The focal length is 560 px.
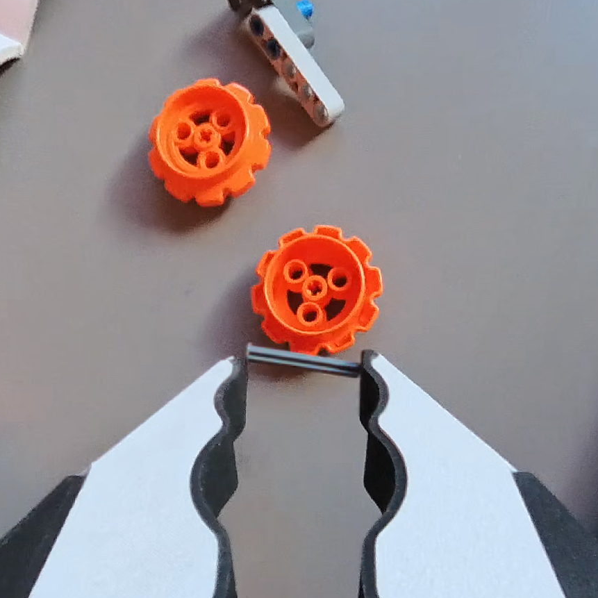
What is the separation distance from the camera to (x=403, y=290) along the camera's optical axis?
0.18 metres

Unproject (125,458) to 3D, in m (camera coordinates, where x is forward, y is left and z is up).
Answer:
(0.095, 0.031, -0.029)

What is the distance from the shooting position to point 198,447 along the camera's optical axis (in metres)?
0.10

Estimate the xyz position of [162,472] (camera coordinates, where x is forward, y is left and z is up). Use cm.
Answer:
(9.1, 2.3, -3.0)

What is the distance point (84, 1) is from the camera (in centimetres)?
22.6

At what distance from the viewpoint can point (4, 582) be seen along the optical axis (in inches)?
2.74

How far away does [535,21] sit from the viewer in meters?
0.20

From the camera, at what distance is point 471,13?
201mm

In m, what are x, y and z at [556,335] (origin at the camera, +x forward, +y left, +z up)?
(0.171, -0.078, -0.014)

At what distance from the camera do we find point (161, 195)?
203mm

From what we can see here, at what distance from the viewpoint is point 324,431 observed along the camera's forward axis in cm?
17.4

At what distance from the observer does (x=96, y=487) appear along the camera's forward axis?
0.09m
